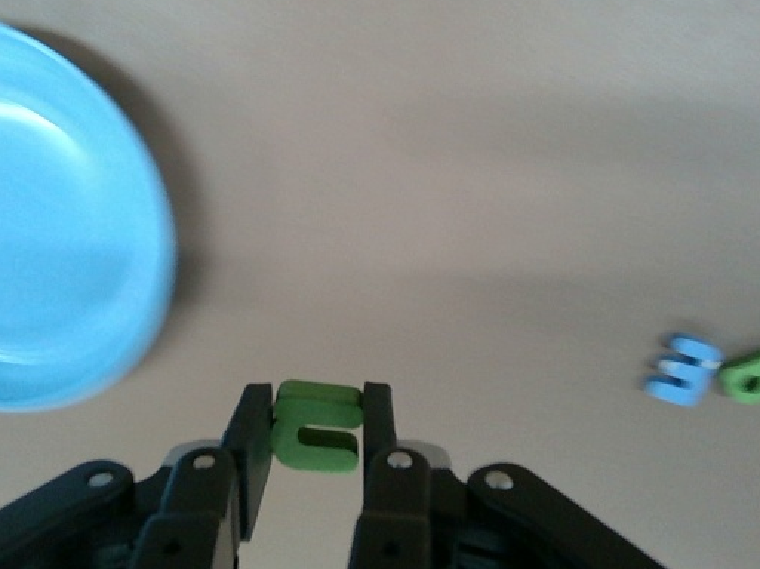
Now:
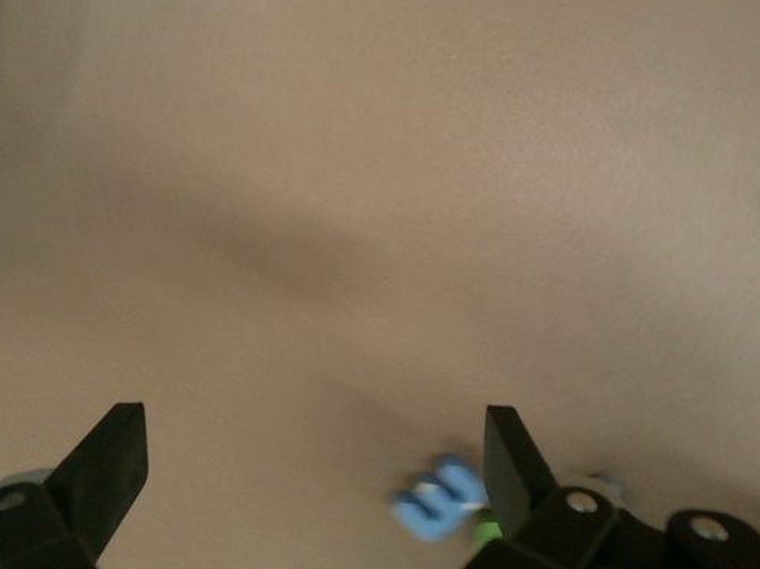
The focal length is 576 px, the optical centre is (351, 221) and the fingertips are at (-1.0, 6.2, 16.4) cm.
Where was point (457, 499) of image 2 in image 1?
[697, 363]
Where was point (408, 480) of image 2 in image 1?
[649, 363]
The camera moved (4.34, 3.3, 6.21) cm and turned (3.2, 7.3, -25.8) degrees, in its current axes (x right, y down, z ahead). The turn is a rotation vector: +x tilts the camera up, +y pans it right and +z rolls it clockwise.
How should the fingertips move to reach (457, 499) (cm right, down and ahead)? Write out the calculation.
Match in image 1: (697, 363)
Lens distortion: small
Without the rotation = (697, 363) rotated by (-3.2, -7.3, 25.8) degrees = (515, 504)
Shift in x = 515 - 457 = 58 px
Pixels from centre = 515 - 351 = 164 px
Depth = (focal length * move right - pixels from centre * move ahead) / shift = (576 * 4.34 - 164 * 6.21) / 58 = (2499.84 - 1018.44) / 58 = 1481.4 / 58 = 25.5 cm
Right of the camera = (x - centre x) * depth / focal length = (457 - 351) * 25.5 / 576 = 4.7 cm
Down from the camera = (y - centre y) * depth / focal length = (499 - 221) * 25.5 / 576 = 12.3 cm
From the fingertips = (right, down, depth) - fingertips = (4.7, 12.3, 25.5) - (-1.0, 6.2, 16.4) = (5.7, 6.1, 9.1) cm
Between the fingers? no
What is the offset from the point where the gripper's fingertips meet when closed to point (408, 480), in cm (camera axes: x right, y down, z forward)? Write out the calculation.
Match in image 1: (649, 363)
Lens distortion: small
Without the rotation = (649, 363) rotated by (-3.2, -7.3, 25.8) degrees = (475, 486)
Shift in x = 475 - 408 = 67 px
Pixels from centre = 475 - 351 = 124 px
Depth = (focal length * move right - pixels from centre * move ahead) / shift = (576 * 4.34 - 124 * 6.21) / 67 = (2499.84 - 770.04) / 67 = 1729.8 / 67 = 25.8 cm
Right of the camera = (x - centre x) * depth / focal length = (408 - 351) * 25.8 / 576 = 2.6 cm
Down from the camera = (y - centre y) * depth / focal length = (480 - 221) * 25.8 / 576 = 11.6 cm
From the fingertips = (right, down, depth) - fingertips = (2.6, 11.6, 25.8) - (-1.0, 6.2, 16.4) = (3.6, 5.4, 9.4) cm
Between the fingers? no
